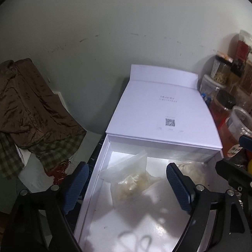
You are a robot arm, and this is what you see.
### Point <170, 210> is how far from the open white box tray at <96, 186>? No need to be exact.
0.14 meters

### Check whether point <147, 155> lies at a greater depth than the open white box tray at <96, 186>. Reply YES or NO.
YES

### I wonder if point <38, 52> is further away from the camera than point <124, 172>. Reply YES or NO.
YES

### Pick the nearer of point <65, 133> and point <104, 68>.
point <104, 68>

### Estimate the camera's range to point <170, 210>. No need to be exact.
0.16 meters

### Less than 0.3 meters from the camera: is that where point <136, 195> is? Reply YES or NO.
YES

